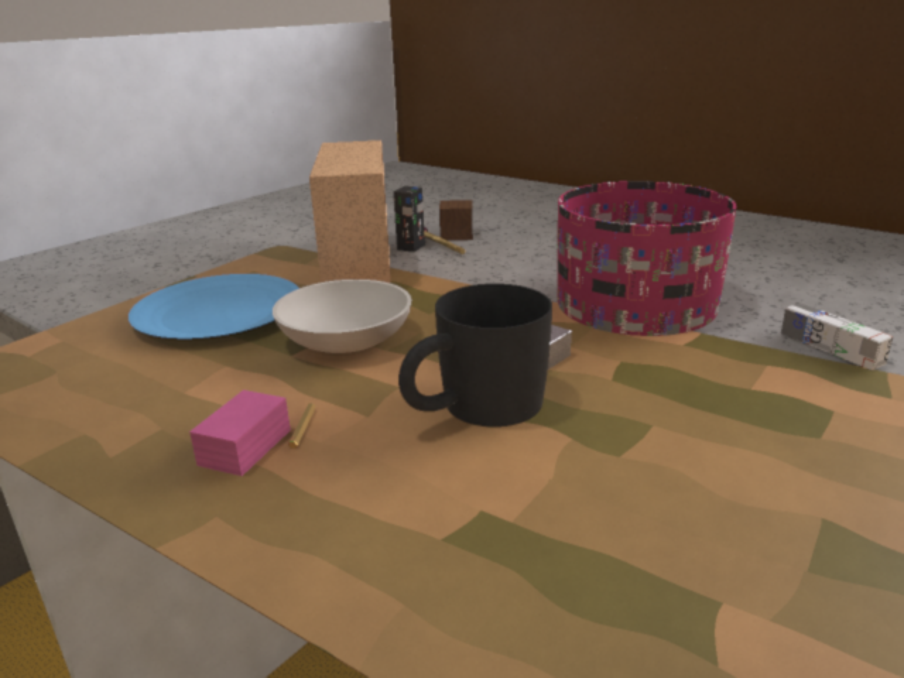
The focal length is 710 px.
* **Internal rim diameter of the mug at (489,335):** 7.0 cm
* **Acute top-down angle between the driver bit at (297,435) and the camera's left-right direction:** 86 degrees
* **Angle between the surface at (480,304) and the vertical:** 1 degree
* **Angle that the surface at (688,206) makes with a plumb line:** 1 degree
